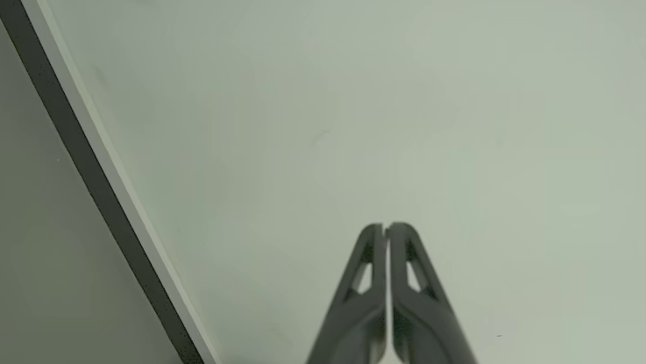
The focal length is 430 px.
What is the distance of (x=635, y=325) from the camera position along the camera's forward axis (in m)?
0.633

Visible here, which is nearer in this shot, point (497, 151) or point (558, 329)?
point (497, 151)

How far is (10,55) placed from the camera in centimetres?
59.5

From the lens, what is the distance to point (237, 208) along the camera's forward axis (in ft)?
2.181

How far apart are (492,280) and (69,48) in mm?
682

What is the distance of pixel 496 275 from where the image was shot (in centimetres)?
63.9

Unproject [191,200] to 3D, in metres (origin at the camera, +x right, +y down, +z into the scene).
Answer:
(-0.197, 0.029, 0.673)

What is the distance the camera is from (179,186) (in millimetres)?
665

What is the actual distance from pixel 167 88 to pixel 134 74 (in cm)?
4.6

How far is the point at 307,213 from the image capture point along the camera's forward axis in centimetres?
64.7

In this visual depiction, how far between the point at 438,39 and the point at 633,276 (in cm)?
47.3

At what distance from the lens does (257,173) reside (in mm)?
631

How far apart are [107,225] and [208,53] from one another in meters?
0.337

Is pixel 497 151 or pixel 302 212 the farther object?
pixel 302 212

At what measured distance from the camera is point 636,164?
0.523 m

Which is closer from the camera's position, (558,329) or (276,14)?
(276,14)

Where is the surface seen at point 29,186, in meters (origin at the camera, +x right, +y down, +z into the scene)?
(-0.383, 0.007, 0.597)

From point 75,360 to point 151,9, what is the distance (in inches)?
19.03

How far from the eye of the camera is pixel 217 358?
2.723ft

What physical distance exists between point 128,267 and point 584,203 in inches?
28.40

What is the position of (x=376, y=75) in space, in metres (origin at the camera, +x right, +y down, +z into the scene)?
(0.068, -0.133, 0.538)
